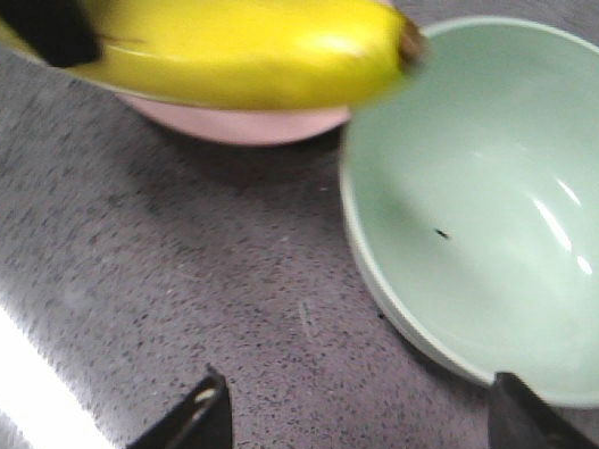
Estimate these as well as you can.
Operator: Is the left half of the image free of the green bowl at (531, 196)?
Robot: Yes.
Operator: I want a half-size crop that excludes the green bowl at (531, 196). Which half do I discard, right or left?
Robot: Right.
